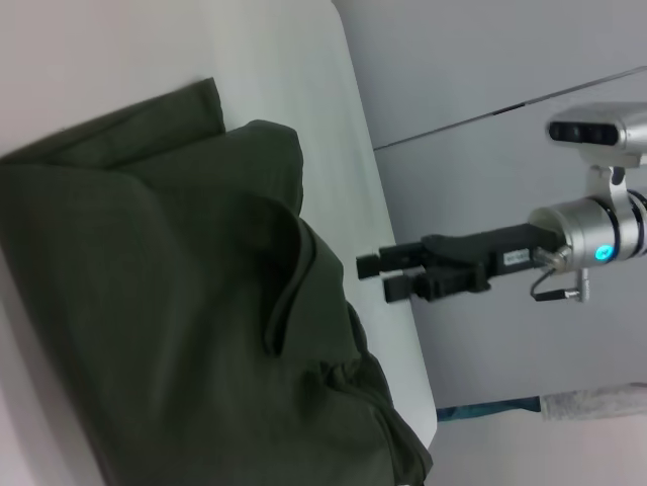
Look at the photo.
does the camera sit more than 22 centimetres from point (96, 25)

Yep

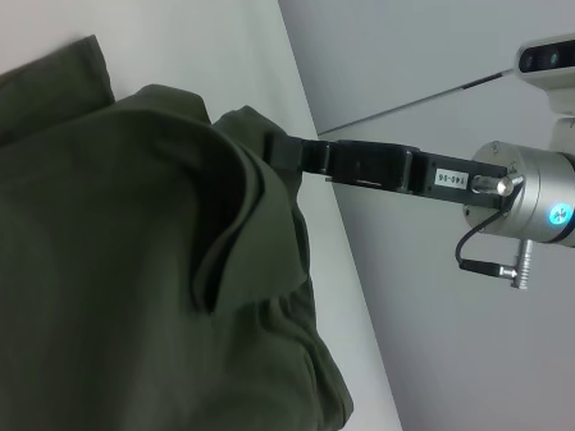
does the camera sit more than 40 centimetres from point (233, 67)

Yep

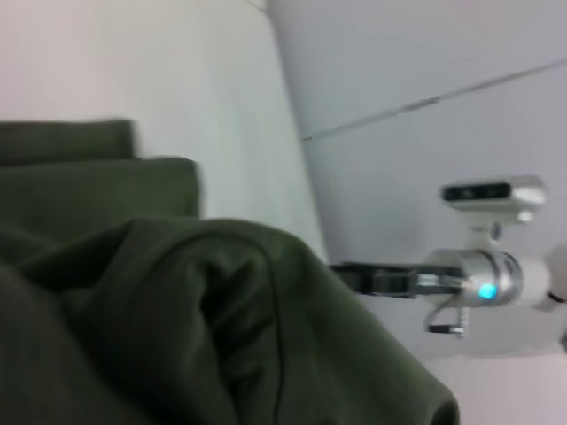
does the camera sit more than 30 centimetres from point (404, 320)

Yep

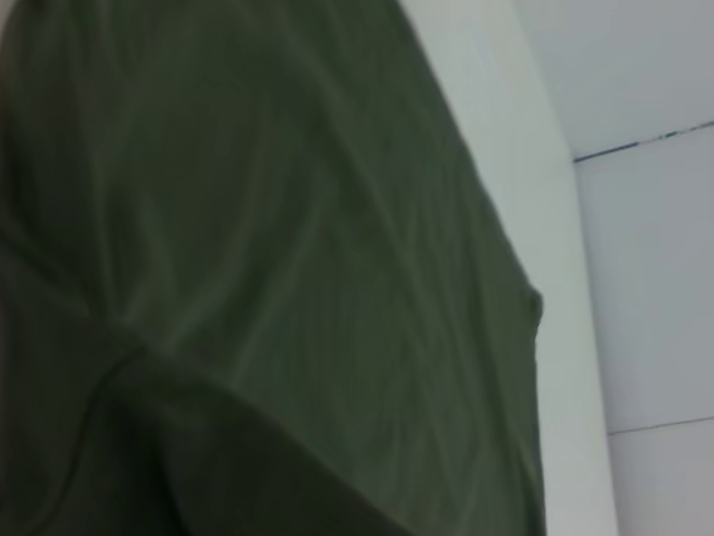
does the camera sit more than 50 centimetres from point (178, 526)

Nope

